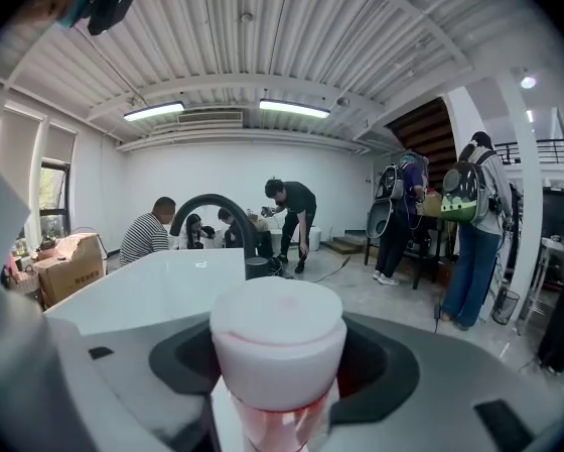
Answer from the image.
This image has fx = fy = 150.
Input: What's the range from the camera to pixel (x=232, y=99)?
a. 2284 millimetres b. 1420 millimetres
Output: a
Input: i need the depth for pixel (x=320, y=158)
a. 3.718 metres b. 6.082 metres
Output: a
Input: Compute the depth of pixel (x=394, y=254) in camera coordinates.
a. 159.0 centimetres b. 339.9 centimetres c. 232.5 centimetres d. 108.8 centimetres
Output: a
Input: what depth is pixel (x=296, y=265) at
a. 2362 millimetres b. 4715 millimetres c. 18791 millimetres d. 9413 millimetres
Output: a
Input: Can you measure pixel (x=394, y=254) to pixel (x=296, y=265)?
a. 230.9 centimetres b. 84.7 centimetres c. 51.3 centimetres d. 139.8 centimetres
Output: d
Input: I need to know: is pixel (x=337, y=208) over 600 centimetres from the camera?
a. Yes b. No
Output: b
